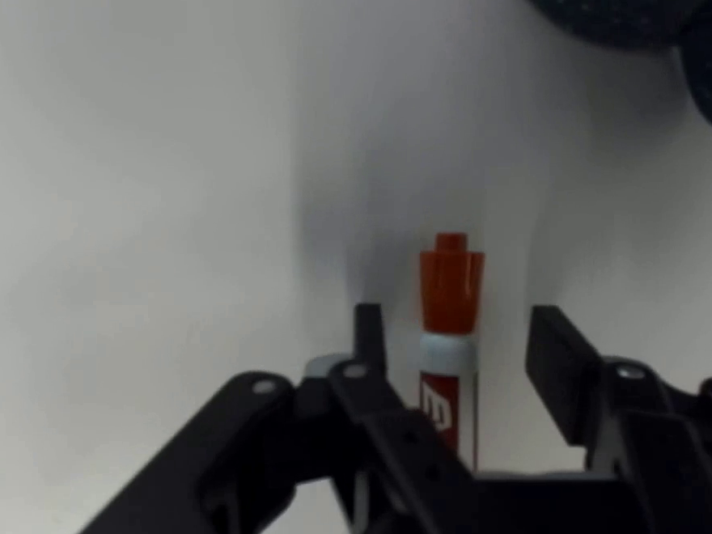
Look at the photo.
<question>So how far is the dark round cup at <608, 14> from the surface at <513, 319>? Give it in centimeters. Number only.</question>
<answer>9</answer>
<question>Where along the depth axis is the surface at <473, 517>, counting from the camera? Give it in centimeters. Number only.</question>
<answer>8</answer>
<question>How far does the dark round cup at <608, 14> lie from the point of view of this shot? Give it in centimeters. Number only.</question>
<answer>16</answer>
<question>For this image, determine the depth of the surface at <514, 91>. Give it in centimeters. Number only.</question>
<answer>18</answer>
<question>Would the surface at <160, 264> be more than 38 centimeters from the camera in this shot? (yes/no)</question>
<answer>no</answer>
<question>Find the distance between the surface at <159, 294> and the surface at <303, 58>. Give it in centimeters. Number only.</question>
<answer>8</answer>
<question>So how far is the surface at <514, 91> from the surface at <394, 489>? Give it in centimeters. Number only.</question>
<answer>14</answer>
